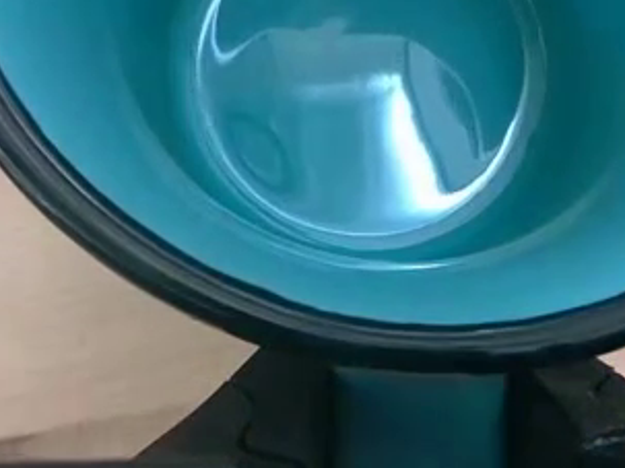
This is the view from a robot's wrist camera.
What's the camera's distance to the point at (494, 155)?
12.4 centimeters or so.
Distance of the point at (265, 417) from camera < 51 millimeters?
No
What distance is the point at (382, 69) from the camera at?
12.4 centimeters from the camera.
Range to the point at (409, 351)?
Roughly 6.1 centimeters from the viewpoint.
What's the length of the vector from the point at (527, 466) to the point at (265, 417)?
I'd say 3.2 centimeters.
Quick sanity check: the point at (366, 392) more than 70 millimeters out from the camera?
Yes
